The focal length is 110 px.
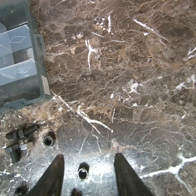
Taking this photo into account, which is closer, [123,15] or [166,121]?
[166,121]

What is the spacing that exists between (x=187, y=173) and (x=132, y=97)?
16.2 cm

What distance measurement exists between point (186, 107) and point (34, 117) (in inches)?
12.25

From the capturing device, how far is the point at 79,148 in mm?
222

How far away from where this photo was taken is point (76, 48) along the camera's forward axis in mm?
245

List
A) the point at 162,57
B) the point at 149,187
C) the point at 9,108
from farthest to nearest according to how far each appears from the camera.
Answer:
the point at 162,57
the point at 149,187
the point at 9,108

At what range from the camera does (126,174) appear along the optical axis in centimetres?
7.2

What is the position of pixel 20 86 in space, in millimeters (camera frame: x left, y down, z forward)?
(176, -25, 235)

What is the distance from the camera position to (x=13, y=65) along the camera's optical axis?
7.06 inches

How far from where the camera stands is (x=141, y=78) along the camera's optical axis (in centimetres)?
23.7

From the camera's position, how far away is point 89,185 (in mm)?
215

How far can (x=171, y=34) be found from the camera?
0.810 feet

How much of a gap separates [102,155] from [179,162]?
0.465 feet

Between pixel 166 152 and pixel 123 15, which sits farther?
pixel 123 15

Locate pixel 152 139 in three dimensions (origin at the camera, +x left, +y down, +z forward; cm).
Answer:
(-10.4, 7.6, 22.4)

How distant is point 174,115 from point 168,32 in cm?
16.3

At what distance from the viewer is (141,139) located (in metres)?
0.224
